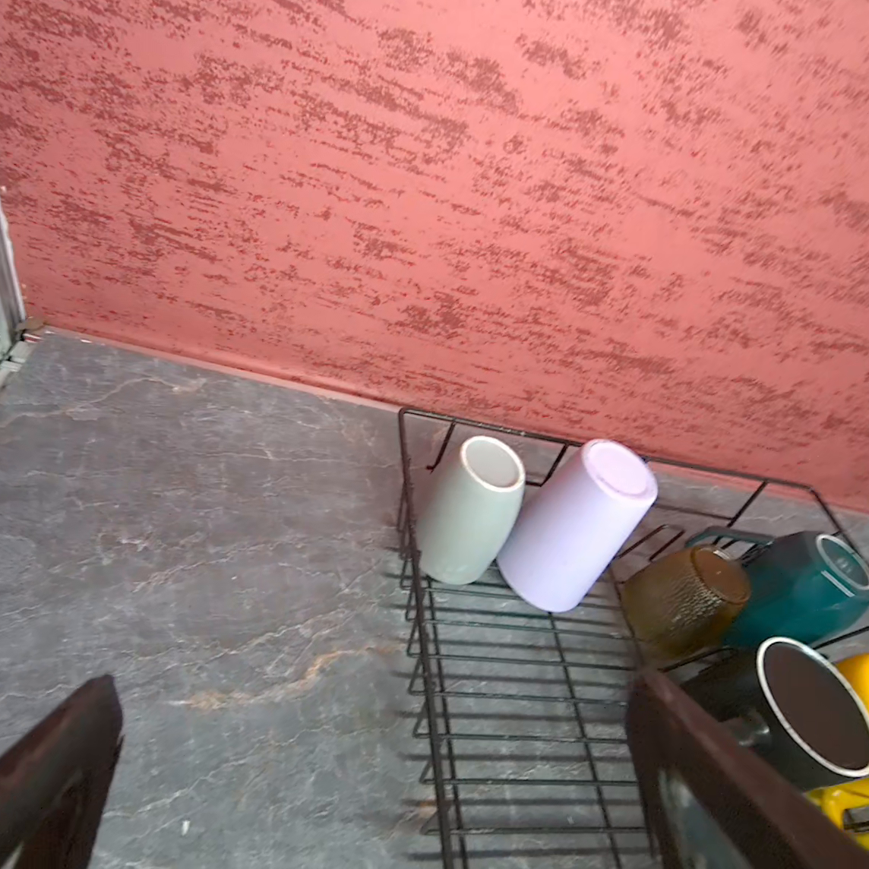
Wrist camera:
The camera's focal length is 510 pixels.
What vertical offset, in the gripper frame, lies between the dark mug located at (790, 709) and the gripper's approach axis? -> 22.2 cm down
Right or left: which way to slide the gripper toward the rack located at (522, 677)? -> Right
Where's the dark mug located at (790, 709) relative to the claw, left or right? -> Right
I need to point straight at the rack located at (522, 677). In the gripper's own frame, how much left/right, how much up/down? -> 12.9 cm right; 28.9 cm down
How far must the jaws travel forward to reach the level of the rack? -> 22.5 cm
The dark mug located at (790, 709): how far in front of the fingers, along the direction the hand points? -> 15.0 cm
